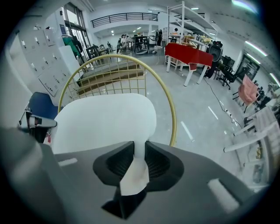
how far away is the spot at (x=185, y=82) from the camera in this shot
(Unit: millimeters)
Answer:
About 1143 millimeters.
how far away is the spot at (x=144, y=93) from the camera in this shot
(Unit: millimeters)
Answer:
About 1099 millimeters.
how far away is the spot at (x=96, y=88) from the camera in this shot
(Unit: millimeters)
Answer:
About 1333 millimeters.
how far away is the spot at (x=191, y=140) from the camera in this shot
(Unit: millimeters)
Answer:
About 609 millimeters.
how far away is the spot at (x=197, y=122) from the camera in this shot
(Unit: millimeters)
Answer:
About 725 millimeters.
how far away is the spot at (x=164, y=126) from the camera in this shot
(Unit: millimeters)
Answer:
About 747 millimeters.
